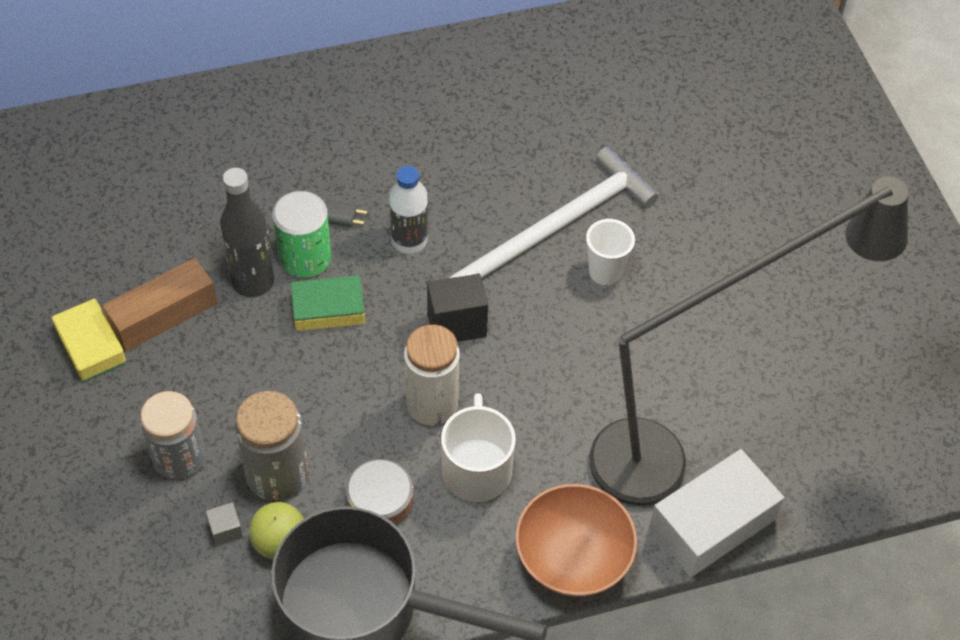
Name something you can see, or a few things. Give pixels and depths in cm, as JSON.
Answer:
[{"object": "cup", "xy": [608, 250], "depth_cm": 219.5}, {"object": "block", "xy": [160, 304], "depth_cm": 208.8}]

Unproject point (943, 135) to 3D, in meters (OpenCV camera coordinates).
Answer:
(1.059, -0.422, 3.543)

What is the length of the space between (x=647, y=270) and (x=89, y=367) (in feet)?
2.566

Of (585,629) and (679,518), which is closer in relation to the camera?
(679,518)

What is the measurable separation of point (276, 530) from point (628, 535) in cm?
43.7

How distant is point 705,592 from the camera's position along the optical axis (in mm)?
2911

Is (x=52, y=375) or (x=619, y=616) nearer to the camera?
(x=52, y=375)

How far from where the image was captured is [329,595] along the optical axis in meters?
1.917

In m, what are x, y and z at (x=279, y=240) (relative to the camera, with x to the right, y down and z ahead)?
(-0.275, -0.109, 2.127)

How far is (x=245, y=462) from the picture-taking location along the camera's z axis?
1929 millimetres

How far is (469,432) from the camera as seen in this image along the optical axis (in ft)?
6.635

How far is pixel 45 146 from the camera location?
230.2 centimetres

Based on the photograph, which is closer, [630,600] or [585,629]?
[630,600]

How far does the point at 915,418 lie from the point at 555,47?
2.661ft

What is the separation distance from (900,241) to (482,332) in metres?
0.595

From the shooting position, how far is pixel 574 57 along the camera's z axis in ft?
7.957

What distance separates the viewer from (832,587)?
9.588 feet

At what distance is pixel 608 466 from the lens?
79.11 inches
